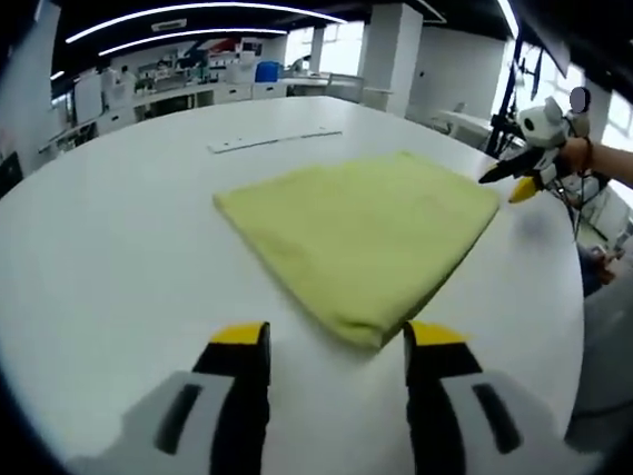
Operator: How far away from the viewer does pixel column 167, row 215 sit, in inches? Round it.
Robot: 9 in
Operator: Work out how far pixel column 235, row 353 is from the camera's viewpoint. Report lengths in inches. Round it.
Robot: 3 in
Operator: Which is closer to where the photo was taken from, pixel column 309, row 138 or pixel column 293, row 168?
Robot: Pixel column 293, row 168
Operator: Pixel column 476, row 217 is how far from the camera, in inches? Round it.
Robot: 11 in
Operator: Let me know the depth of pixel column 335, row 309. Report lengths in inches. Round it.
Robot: 6 in
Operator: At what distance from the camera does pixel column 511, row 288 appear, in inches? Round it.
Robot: 7 in
